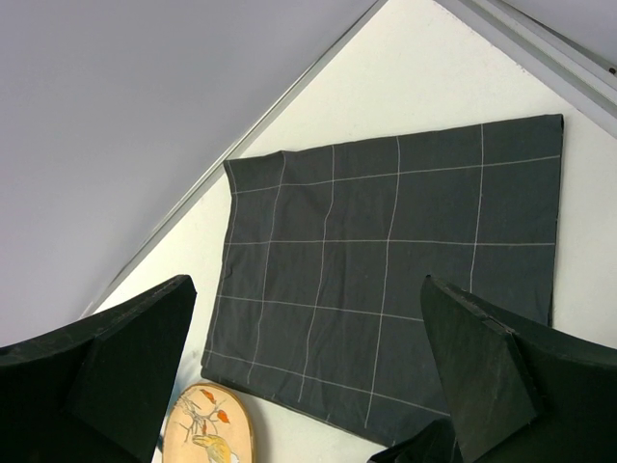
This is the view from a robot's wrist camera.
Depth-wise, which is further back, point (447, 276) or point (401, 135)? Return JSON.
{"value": "point (401, 135)"}
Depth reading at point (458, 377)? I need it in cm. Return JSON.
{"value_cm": 11.0}
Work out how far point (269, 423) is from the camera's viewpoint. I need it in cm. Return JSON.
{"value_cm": 50.6}
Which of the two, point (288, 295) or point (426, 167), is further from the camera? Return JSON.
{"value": "point (288, 295)"}
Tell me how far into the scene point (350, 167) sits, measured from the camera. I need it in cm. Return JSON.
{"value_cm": 52.1}
